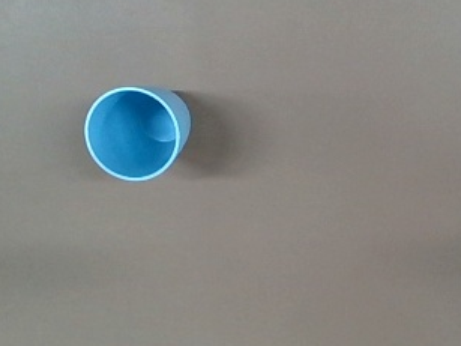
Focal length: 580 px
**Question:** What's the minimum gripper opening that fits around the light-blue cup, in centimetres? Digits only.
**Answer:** 8.6

